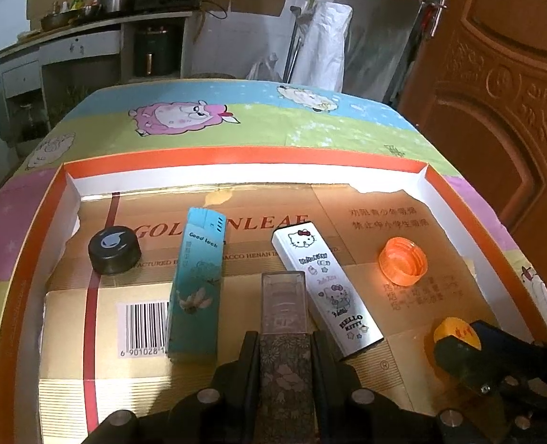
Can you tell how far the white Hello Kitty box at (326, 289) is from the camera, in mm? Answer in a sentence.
The range from the camera to the white Hello Kitty box at (326, 289) is 137mm.
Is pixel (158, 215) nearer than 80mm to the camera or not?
No
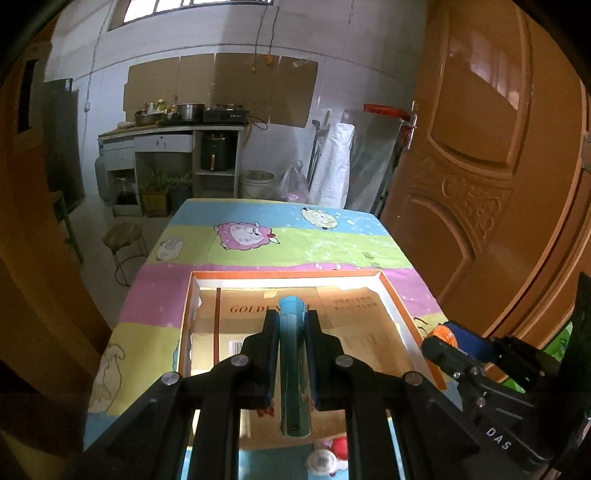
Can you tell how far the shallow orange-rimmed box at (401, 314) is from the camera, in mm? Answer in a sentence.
The range from the camera to the shallow orange-rimmed box at (401, 314) is 305mm.
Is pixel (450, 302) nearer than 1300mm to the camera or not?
Yes
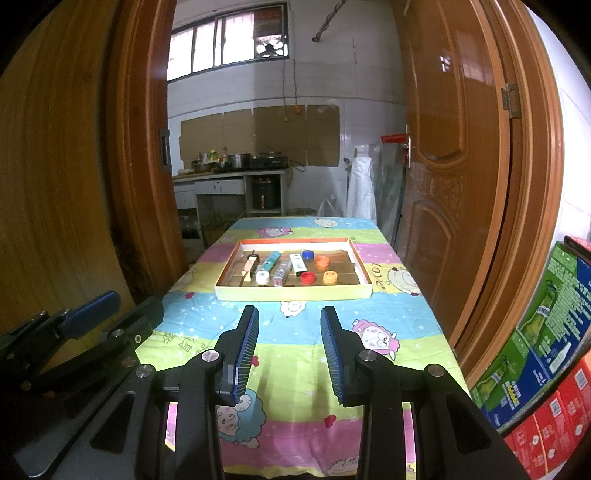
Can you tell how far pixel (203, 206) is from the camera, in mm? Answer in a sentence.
The range from the camera to pixel (203, 206) is 2085mm.
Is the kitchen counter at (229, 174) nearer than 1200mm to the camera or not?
No
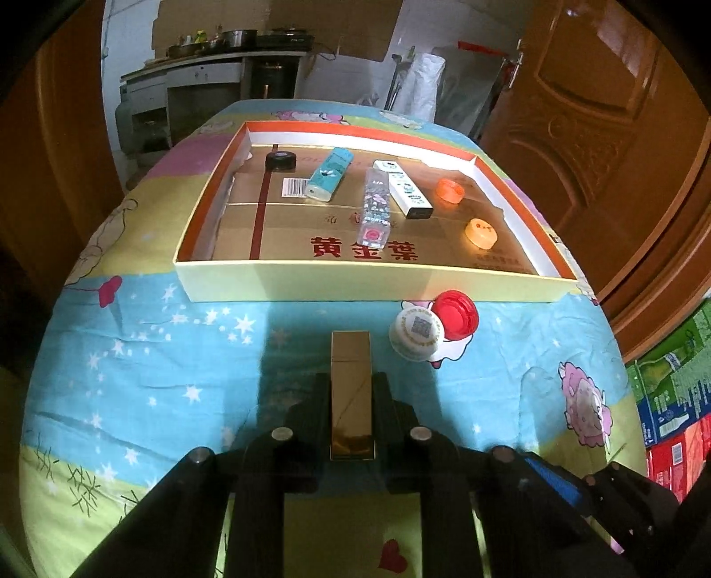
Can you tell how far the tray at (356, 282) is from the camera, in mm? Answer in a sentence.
The range from the camera to the tray at (356, 282) is 144mm.
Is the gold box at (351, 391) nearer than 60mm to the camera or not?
No
